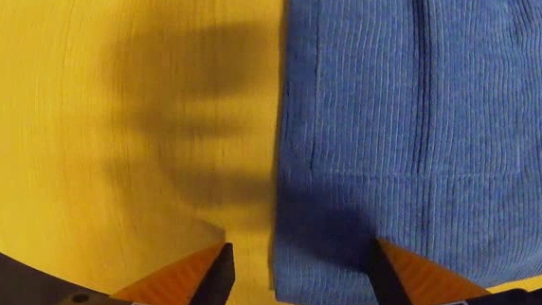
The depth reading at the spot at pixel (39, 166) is 18.8 cm.
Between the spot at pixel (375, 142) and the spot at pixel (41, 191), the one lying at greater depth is the spot at pixel (41, 191).
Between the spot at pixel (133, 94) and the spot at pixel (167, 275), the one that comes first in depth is the spot at pixel (167, 275).
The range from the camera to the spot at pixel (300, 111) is 14.4 cm.
